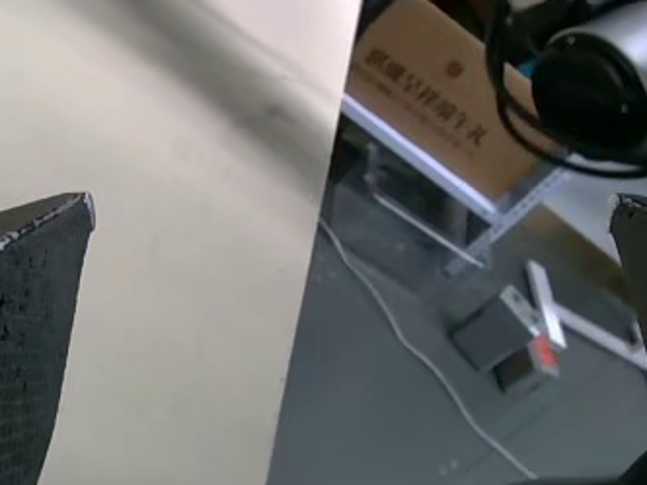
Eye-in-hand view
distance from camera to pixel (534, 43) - 38.7 centimeters
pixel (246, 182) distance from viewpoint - 34.5 centimeters
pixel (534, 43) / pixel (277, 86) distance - 13.9 centimeters
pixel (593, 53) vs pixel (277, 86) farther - pixel (277, 86)
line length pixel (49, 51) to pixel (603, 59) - 24.5 centimeters
